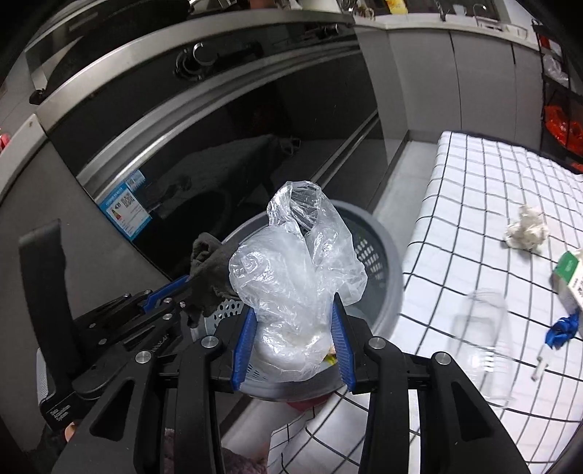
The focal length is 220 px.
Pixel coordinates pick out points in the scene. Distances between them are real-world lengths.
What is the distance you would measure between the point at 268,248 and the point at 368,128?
2.490 ft

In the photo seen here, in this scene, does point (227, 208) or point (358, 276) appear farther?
point (227, 208)

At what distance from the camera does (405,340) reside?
0.176 m

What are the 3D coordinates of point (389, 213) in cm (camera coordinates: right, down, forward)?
(40.4, -14.6, 86.4)

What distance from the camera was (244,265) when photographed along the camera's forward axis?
120mm

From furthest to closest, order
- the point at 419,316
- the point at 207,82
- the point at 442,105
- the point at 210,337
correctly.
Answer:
the point at 442,105, the point at 207,82, the point at 419,316, the point at 210,337

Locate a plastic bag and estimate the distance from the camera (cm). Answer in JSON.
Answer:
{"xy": [291, 269], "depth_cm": 12.0}

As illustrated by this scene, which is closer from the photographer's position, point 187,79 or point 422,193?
point 187,79

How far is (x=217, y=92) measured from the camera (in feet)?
0.900

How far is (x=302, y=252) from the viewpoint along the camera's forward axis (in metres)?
0.127

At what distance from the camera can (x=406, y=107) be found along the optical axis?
3.298ft

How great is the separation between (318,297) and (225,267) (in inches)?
4.28

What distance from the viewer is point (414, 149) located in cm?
109.2

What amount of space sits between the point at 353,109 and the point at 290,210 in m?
0.626

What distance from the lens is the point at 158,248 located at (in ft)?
0.909

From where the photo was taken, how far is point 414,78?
0.823 meters

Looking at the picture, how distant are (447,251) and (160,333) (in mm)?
282

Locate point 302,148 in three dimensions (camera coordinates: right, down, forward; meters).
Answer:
(0.022, -0.221, 0.456)
